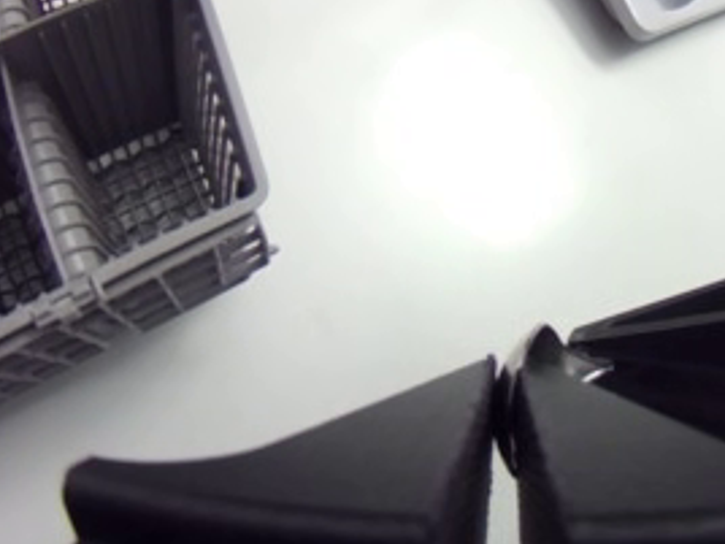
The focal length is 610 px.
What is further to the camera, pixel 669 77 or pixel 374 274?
pixel 669 77

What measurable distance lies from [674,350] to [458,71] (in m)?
0.224

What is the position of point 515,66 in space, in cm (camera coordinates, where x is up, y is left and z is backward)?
(11.2, -8.1, -31.3)

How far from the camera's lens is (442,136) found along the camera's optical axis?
0.973 ft

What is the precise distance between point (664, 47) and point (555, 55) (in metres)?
0.090

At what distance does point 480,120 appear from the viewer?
0.303 metres

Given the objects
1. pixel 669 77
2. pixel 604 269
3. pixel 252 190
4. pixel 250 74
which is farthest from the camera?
pixel 669 77

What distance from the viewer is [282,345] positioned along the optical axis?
264 millimetres

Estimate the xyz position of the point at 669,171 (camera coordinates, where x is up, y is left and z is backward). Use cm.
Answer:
(5.8, -18.0, -32.6)

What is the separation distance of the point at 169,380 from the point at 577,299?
0.660ft

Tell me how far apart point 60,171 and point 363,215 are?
0.490 feet

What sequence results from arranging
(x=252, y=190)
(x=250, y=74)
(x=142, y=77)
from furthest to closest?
(x=250, y=74), (x=142, y=77), (x=252, y=190)

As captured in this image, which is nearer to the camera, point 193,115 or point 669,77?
point 193,115

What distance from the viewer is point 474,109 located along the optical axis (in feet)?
0.995

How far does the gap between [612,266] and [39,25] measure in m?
0.285

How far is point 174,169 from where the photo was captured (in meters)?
0.260

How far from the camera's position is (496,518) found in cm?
27.0

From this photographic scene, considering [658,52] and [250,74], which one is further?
[658,52]

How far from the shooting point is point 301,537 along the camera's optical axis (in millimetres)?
41

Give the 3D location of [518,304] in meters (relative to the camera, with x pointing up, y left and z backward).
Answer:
(-0.016, -0.075, -0.291)

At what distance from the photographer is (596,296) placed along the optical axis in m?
0.302

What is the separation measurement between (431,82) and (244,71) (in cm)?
9.5

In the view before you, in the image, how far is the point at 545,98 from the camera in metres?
0.314
